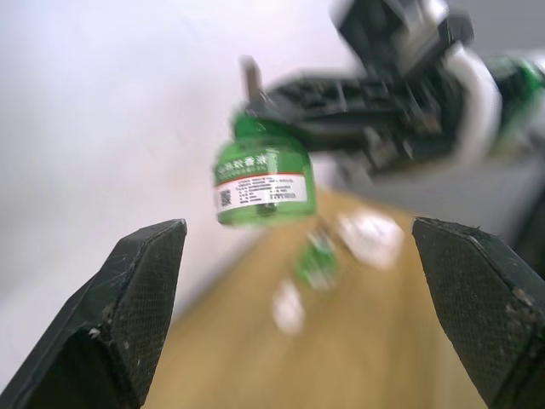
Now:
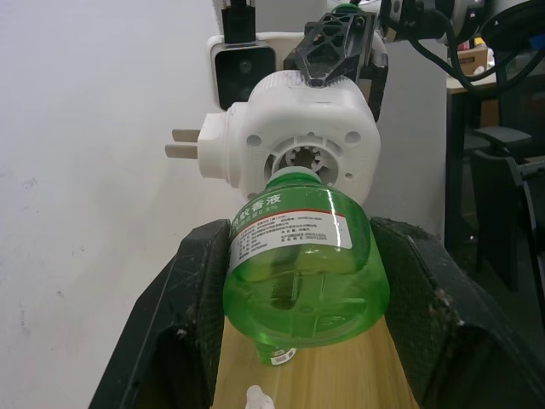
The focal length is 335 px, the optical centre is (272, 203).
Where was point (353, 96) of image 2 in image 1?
moved
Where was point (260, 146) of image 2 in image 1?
moved
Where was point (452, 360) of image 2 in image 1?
on the gripper
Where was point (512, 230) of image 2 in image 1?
out of view
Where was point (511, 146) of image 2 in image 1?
out of view
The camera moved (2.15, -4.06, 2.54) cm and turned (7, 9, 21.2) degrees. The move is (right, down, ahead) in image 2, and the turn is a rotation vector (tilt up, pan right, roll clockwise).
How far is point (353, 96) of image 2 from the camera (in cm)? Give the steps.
In image 1: it moved, so can't triangulate
Depth ≈ 12.1 cm
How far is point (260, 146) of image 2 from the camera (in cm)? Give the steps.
In image 1: it moved, so can't triangulate
Depth ≈ 12.1 cm
